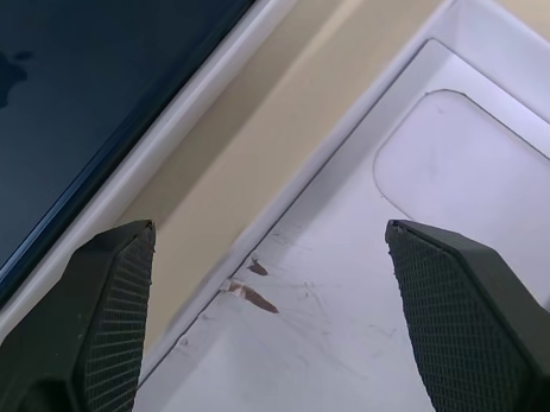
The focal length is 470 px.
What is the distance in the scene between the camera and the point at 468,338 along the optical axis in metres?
0.073

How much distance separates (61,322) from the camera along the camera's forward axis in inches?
2.47

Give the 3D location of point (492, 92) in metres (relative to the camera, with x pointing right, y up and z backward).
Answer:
(0.067, 0.035, -0.151)

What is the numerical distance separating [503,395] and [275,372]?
0.076m

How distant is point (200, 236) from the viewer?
0.139m

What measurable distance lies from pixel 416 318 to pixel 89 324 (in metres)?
0.060

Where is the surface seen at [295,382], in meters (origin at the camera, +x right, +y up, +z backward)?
(0.005, -0.049, -0.131)

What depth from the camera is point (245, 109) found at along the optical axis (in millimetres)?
145

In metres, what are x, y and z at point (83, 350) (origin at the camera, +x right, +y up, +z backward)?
(-0.025, -0.019, -0.059)

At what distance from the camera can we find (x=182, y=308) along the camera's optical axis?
0.131 metres

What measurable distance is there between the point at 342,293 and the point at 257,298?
0.080ft

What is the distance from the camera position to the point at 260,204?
0.460 feet

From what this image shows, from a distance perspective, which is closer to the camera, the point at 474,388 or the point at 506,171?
the point at 474,388

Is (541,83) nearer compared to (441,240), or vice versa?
(441,240)

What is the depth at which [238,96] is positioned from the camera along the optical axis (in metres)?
0.145

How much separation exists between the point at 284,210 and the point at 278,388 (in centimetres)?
5.0

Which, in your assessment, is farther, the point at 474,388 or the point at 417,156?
the point at 417,156

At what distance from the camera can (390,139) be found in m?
0.146

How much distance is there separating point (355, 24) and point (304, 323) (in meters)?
0.095

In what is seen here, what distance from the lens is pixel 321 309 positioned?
13.5 cm
